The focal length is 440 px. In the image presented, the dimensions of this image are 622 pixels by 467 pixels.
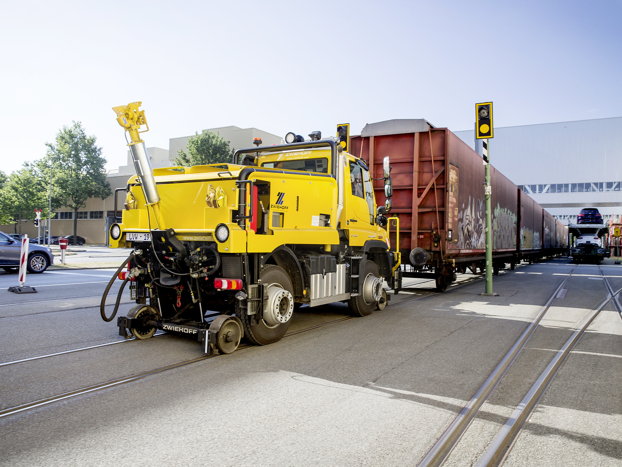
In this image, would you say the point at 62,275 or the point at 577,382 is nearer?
the point at 577,382

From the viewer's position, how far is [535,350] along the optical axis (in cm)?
561

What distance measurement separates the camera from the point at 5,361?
4.88m

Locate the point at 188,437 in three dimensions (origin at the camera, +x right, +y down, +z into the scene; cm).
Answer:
(-84, 140, 308)

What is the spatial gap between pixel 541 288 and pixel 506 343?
8.35 m

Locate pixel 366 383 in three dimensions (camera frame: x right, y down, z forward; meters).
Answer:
(0.53, 1.44, 4.27)

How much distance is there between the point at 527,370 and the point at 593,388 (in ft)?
2.17

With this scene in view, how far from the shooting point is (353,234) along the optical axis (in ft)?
24.9

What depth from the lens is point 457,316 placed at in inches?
314

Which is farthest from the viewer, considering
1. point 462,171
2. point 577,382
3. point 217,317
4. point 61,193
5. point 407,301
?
point 61,193

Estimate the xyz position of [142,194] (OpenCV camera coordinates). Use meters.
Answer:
(-2.23, -0.52, 5.94)

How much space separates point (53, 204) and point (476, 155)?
52226mm

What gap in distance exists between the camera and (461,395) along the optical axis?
3.94m

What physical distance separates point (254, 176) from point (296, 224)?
112 cm

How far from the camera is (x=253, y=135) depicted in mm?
51432

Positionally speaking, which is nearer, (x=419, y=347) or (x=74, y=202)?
(x=419, y=347)

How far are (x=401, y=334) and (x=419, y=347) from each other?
2.71 feet

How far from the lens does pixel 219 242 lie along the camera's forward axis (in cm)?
494

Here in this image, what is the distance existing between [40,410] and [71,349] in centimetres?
199

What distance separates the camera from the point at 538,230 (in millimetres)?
29466

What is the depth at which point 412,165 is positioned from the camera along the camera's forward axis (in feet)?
36.6

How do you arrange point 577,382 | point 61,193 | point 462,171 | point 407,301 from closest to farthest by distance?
point 577,382 < point 407,301 < point 462,171 < point 61,193

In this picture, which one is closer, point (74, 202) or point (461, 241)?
point (461, 241)
